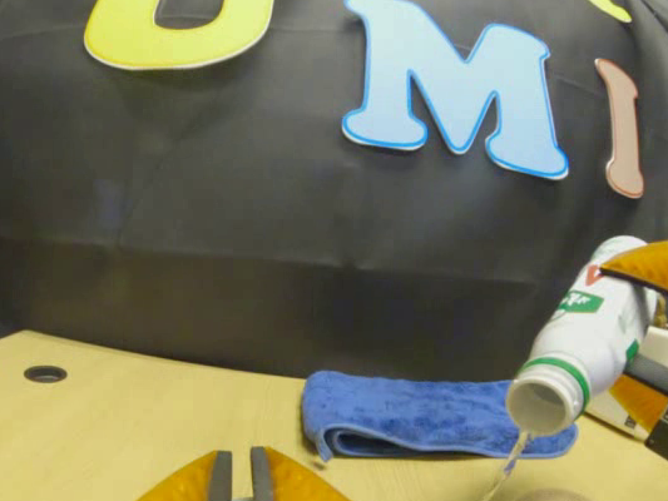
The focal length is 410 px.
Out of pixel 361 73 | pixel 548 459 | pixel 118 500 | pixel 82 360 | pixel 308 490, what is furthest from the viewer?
pixel 361 73

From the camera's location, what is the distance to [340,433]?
362 millimetres

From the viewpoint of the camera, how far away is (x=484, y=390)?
1.754 feet

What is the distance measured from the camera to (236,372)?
0.57m

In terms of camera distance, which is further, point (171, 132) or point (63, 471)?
point (171, 132)

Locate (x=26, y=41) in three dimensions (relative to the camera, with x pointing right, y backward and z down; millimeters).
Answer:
(-501, -466, -445)

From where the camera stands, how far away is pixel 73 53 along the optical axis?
49.4 centimetres

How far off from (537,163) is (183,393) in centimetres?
66.2

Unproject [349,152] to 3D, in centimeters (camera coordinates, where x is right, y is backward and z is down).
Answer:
(2.6, -57.5, -16.1)

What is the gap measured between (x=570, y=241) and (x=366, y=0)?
56.7 centimetres

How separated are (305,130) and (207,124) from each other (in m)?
0.14

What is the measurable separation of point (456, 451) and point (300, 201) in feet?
1.39

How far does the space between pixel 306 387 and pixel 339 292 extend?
16.2 cm

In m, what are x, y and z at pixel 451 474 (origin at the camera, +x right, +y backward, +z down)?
(0.136, -0.343, 0.250)

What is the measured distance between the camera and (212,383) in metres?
0.51

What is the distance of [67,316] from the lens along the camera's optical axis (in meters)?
0.56

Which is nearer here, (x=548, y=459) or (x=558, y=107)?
(x=548, y=459)

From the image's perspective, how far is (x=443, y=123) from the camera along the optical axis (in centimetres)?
58.5

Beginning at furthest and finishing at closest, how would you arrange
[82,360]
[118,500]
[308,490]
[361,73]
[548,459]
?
1. [361,73]
2. [82,360]
3. [548,459]
4. [118,500]
5. [308,490]

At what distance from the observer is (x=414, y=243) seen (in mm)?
590

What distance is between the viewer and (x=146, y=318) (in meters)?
0.57

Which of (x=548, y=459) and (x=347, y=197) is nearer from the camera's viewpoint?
(x=548, y=459)

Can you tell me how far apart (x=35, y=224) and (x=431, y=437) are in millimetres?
658
